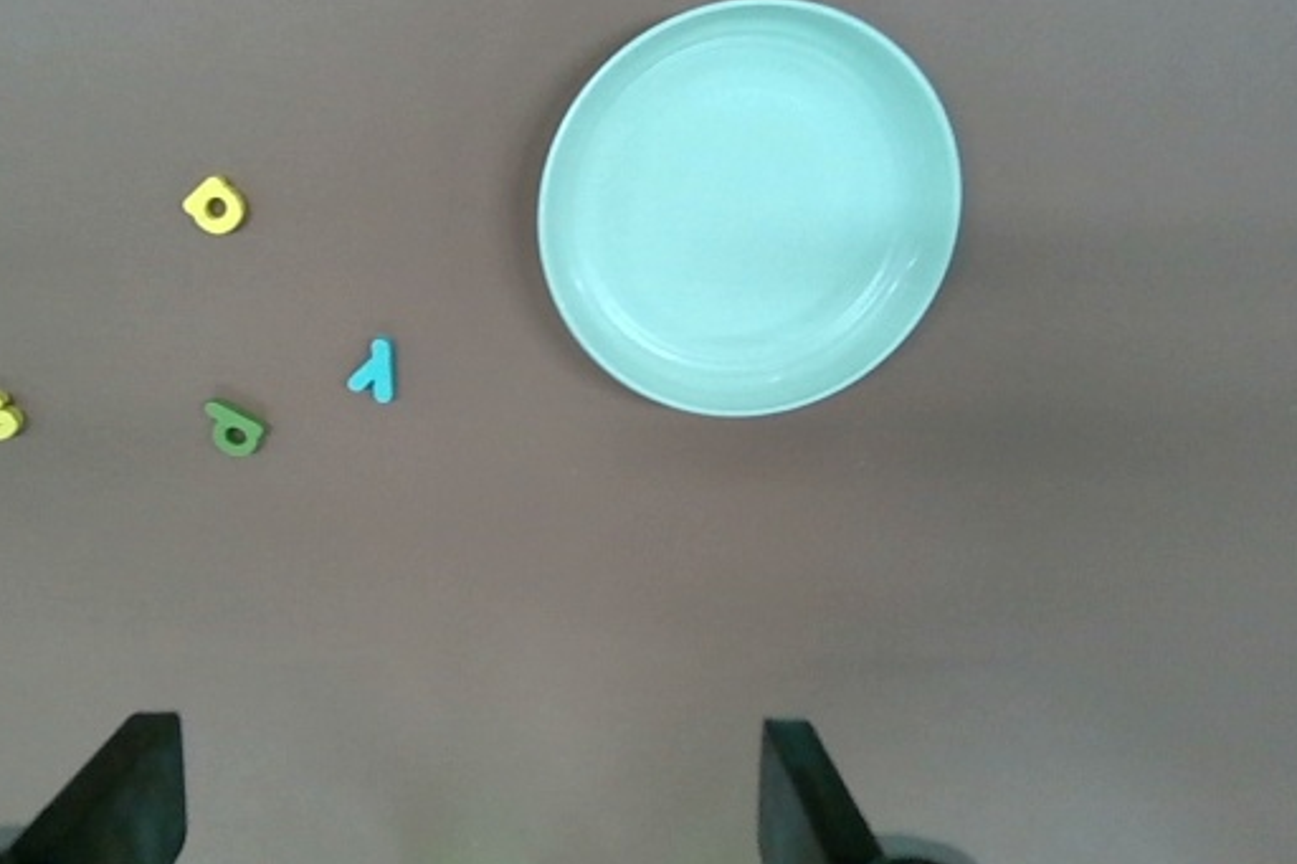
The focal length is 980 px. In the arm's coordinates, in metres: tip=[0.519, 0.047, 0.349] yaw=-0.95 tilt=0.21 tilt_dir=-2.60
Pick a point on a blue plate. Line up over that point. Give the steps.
Blue plate: at (751, 191)
Where the gripper would land: (528, 276)
Error right in the picture ≈ 0.108 m
Error up in the picture ≈ 0.043 m
Picture right, in the arm's axes = (cos(yaw), sin(yaw)) = (cos(-0.95), sin(-0.95)) = (0.582, -0.813)
Picture up, in the arm's axes = (-sin(yaw), cos(yaw)) = (0.813, 0.582)
Move = error right × picture right + error up × picture up = 0.108 × (0.582, -0.813) + 0.043 × (0.813, 0.582) = (0.098, -0.063) m
Target = tip + move = (0.519, 0.047) + (0.098, -0.063) = (0.617, -0.016) m
Length of the move = √(0.098² + (-0.063)²) = 0.117 m
Lined up to begin with (within 0.02 m)? 0.117 ≥ 0.02, so no
